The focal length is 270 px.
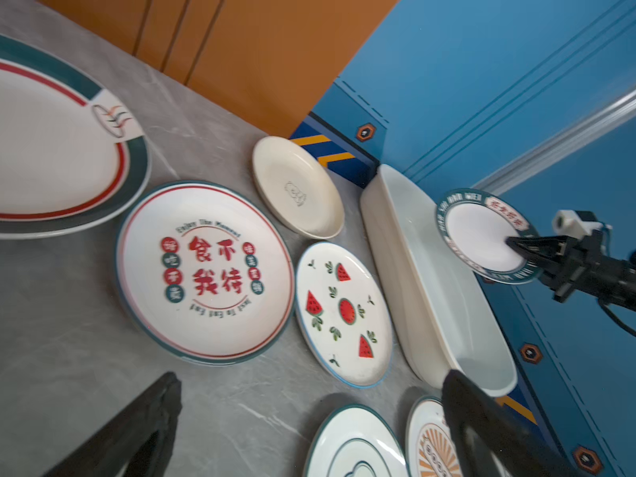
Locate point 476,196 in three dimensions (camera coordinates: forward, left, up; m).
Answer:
(0.494, -0.290, 0.072)

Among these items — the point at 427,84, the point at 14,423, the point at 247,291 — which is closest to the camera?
the point at 14,423

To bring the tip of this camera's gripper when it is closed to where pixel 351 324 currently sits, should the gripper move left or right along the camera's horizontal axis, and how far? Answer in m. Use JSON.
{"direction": "right", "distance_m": 0.054}

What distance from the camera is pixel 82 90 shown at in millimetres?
276

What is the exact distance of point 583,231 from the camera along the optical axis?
1.416 ft

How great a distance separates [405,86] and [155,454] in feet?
1.935

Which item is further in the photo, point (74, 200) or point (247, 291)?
point (247, 291)

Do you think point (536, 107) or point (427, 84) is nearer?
point (427, 84)

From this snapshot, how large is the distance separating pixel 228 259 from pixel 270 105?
0.995ft

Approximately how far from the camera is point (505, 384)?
0.509 m

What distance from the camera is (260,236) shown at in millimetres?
367

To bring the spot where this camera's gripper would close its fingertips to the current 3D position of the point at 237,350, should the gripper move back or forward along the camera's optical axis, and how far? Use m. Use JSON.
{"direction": "forward", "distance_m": 0.170}

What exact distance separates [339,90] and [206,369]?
1.533ft

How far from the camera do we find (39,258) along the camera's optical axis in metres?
0.206

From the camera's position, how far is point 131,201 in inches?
9.96

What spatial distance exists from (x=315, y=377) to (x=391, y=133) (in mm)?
495

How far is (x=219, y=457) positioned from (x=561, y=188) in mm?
904

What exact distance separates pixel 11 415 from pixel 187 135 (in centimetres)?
31.8

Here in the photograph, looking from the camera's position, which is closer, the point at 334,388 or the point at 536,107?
the point at 334,388

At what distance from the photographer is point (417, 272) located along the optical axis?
465 millimetres

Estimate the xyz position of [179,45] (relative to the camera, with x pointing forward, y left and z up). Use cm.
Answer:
(38.5, 20.4, 26.6)

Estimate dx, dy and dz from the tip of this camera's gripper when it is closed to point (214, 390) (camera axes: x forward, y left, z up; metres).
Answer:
(0.156, 0.094, -0.083)

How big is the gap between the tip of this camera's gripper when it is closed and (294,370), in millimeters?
248

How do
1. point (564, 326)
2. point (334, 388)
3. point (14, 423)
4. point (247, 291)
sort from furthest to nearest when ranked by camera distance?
point (564, 326) → point (334, 388) → point (247, 291) → point (14, 423)

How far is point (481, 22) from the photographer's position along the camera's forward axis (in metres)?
0.447

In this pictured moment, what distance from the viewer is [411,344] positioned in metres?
0.469

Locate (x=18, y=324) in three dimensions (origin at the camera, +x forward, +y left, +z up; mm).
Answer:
(183, 209, -56)
